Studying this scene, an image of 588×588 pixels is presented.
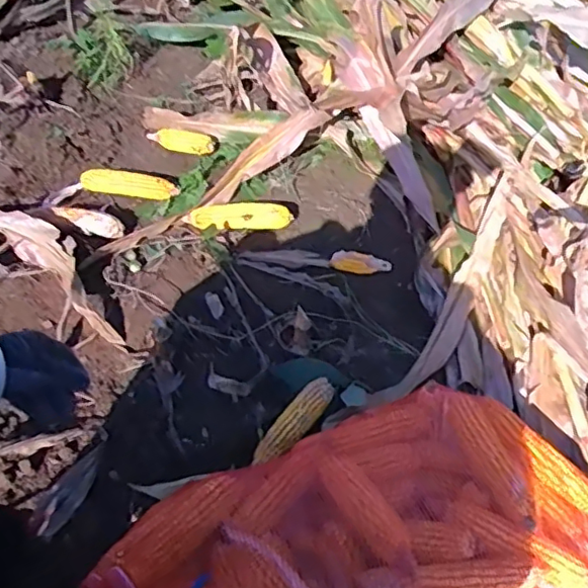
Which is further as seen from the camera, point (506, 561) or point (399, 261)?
point (399, 261)

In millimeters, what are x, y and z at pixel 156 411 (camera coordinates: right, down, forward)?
(-226, 193, 1017)

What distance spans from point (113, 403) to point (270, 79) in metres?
0.98

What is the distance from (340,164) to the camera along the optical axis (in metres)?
1.49

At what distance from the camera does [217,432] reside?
1.00 m

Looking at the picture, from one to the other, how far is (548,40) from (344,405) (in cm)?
112.0

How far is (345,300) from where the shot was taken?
121.8 cm

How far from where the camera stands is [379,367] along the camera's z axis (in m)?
1.15

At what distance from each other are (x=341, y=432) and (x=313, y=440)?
45 millimetres

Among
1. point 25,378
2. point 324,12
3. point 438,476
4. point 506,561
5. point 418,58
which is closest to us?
point 25,378

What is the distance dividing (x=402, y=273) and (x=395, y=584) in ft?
2.20

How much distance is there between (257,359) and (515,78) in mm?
978

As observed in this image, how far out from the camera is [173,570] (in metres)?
0.77

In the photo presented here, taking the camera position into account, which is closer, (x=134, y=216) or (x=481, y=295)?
(x=481, y=295)

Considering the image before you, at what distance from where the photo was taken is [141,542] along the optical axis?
0.79 meters

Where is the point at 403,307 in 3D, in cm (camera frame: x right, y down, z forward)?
(21.7, 2.6, 123.1)

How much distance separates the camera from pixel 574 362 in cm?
102.0

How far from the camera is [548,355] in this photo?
1.09 m

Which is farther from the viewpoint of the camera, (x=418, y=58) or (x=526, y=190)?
(x=418, y=58)

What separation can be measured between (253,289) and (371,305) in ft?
0.79

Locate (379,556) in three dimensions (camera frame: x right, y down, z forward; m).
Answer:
(0.103, 0.318, 0.754)

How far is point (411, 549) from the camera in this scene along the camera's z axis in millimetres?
777

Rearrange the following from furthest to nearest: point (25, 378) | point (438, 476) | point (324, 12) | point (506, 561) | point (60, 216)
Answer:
1. point (324, 12)
2. point (60, 216)
3. point (438, 476)
4. point (506, 561)
5. point (25, 378)
